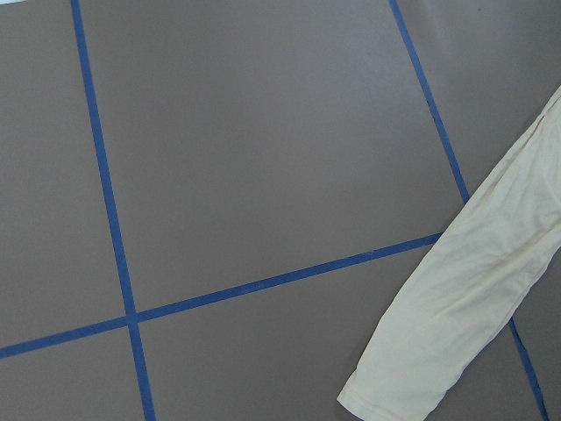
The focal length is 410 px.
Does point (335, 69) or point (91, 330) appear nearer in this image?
point (91, 330)

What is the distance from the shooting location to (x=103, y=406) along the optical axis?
395 millimetres

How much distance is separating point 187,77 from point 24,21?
0.667ft

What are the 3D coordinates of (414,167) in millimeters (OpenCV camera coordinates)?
(160, -55, 490)

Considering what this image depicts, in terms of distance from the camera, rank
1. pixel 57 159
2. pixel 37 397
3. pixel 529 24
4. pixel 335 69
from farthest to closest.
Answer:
pixel 529 24 → pixel 335 69 → pixel 57 159 → pixel 37 397

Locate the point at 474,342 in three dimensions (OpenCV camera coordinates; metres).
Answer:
(0.211, 0.141, 0.443)

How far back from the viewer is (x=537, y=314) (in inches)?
18.25

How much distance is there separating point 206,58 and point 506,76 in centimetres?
38.9

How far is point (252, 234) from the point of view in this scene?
1.476 ft

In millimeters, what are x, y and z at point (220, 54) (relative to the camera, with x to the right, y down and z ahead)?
(-74, -193, 497)

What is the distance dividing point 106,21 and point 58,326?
0.355m

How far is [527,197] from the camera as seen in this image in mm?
495

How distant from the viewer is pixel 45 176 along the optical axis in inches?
17.31

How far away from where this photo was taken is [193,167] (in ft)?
1.510

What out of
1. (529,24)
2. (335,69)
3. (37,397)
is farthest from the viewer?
(529,24)

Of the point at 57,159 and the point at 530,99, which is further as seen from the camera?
the point at 530,99

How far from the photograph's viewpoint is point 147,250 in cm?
43.3

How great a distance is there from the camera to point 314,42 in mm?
516

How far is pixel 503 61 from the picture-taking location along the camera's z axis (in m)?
0.541

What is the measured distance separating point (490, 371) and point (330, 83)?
377 millimetres

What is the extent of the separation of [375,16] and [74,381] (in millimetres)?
552

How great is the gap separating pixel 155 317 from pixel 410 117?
377 millimetres

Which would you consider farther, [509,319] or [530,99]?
[530,99]
